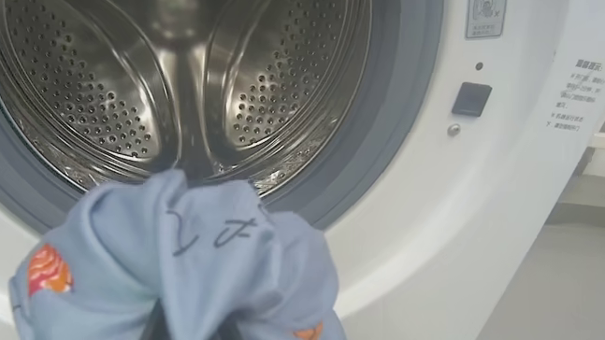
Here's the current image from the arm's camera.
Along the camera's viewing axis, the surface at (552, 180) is 39 centimeters out.
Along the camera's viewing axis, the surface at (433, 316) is 42 centimeters out.
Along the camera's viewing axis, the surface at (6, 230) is 30 centimeters out.
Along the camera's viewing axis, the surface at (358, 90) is 36 centimeters out.
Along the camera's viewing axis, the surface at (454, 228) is 38 centimeters out.
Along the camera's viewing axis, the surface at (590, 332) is 98 centimeters out.
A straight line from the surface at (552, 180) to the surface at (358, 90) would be 16 centimeters long.
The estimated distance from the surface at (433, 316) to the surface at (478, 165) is 14 centimeters.
